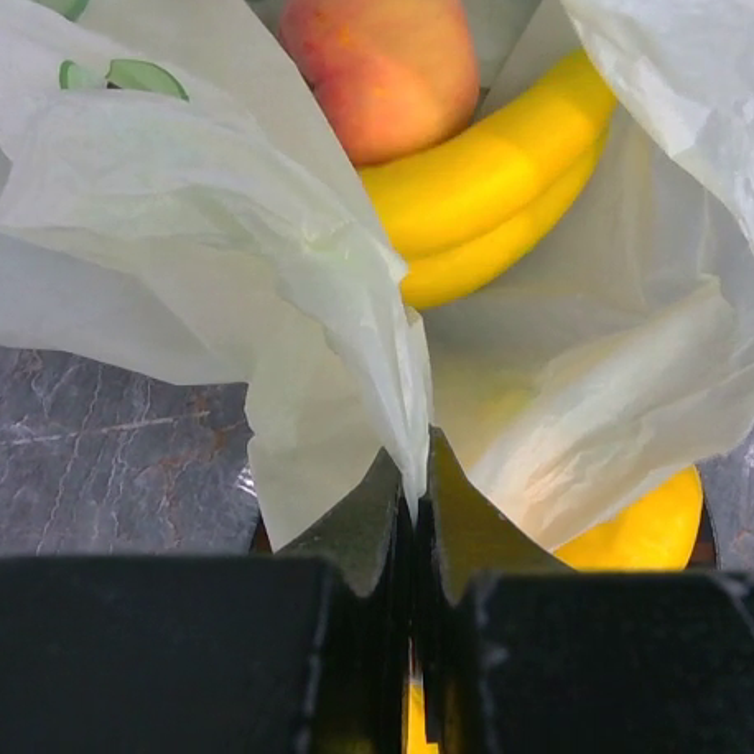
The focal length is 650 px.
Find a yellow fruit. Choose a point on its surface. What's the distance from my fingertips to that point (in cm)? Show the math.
Where the fingertips would meet: at (417, 442), depth ≈ 14.9 cm
Yellow fruit: at (442, 195), depth ≈ 22.4 cm
Forward = object depth - fingertip depth = 22.4 - 14.9 = 7.5 cm
Right of the fingertips ≈ 0.8 cm
Down from the fingertips ≈ -7.6 cm
Distance = √(forward² + right² + down²) = √(7.5² + 0.8² + (-7.6)²) = 10.7 cm
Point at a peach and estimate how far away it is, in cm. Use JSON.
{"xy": [376, 33], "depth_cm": 21.8}
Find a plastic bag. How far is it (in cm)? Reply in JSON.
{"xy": [262, 231], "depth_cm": 10.1}
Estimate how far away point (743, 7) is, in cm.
16.5
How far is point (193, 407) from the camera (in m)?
0.29
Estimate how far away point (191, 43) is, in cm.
17.0
